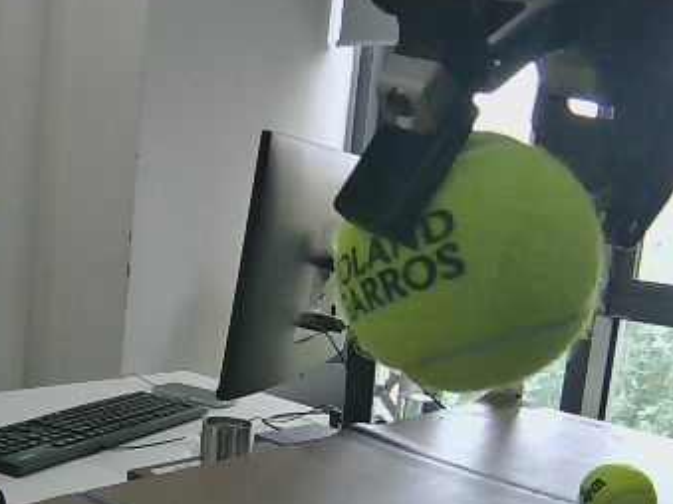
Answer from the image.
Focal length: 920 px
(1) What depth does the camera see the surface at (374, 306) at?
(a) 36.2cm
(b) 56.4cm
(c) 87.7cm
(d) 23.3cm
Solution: d
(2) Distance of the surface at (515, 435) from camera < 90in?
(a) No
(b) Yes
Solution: b
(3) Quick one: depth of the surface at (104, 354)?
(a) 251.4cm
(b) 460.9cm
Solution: a
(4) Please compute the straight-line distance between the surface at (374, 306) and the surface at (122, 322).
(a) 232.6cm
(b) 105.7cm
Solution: a
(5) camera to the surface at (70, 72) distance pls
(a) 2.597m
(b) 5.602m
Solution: a
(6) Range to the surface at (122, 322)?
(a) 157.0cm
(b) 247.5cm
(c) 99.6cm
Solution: b
